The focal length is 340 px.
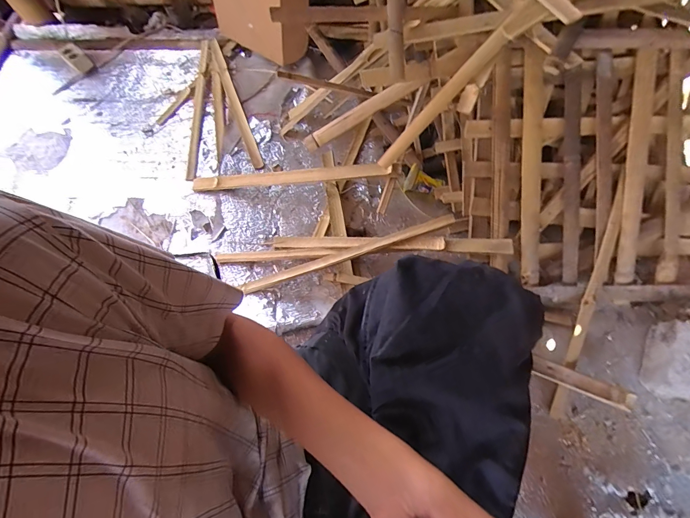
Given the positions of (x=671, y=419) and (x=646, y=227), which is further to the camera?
(x=646, y=227)

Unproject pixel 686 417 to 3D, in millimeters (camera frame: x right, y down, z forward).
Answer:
(626, 291, 631)

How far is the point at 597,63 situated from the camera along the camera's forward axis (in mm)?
670

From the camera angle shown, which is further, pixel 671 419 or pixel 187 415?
pixel 671 419

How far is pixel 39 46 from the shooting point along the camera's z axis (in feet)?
3.201

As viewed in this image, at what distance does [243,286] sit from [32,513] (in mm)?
606

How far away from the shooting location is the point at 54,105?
0.975 m

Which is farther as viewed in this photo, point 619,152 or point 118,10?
point 118,10

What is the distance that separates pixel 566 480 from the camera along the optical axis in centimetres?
60.7

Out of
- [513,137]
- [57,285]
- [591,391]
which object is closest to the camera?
[57,285]

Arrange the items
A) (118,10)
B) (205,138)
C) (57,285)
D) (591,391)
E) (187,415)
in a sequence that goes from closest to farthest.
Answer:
1. (57,285)
2. (187,415)
3. (591,391)
4. (205,138)
5. (118,10)

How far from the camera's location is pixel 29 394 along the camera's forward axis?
0.569 feet

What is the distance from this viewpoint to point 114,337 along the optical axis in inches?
8.47

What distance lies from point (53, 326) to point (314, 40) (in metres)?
1.031

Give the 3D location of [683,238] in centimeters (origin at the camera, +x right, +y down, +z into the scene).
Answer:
(69.2, -4.3, 70.3)

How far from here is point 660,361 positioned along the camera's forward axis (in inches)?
24.58

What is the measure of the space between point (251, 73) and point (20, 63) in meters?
0.690

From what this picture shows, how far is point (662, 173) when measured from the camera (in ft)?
2.251

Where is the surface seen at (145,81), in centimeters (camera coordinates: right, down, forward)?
(-57.6, -51.4, 99.5)

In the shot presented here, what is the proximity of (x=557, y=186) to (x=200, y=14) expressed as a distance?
1.160 meters

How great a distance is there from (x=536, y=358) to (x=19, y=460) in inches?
28.53

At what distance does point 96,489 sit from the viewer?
182 millimetres

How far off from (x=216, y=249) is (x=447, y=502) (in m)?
0.690
